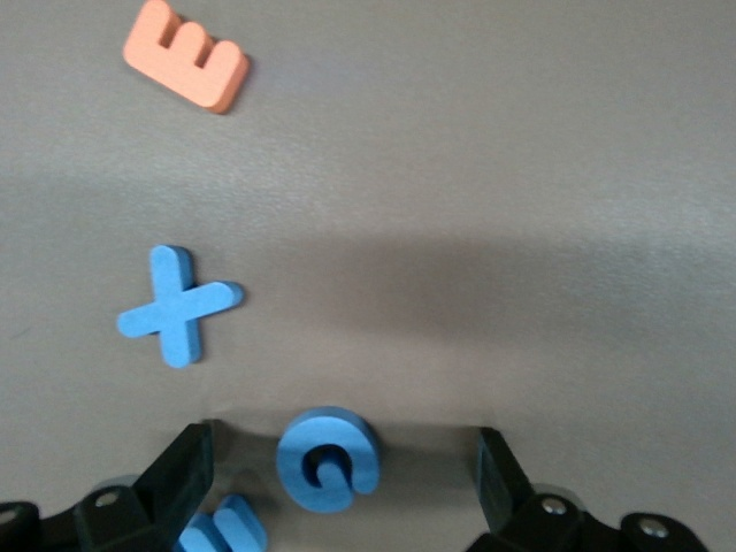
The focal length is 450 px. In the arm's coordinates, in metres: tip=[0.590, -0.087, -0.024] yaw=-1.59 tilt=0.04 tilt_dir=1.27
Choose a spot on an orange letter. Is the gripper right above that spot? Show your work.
Orange letter: pixel (173, 52)
Where the gripper would land: (343, 449)
Offset right in the picture ~ -0.044 m
Offset up in the picture ~ 0.132 m
Picture right, in the arm's axes = (cos(yaw), sin(yaw)) = (cos(-1.59), sin(-1.59)) = (-0.019, -1.000)
Picture up, in the arm's axes = (-sin(yaw), cos(yaw)) = (1.000, -0.019)
Move = offset right * picture right + offset up * picture up = -0.044 * (-0.019, -1.000) + 0.132 * (1.000, -0.019) = (0.133, 0.041) m
Target = tip + move = (0.590, -0.087) + (0.133, 0.041) = (0.723, -0.046) m
Length of the move = sqrt(0.133**2 + 0.041**2) = 0.139 m
Lined up (within 0.02 m)? 0.139 >= 0.02, so no
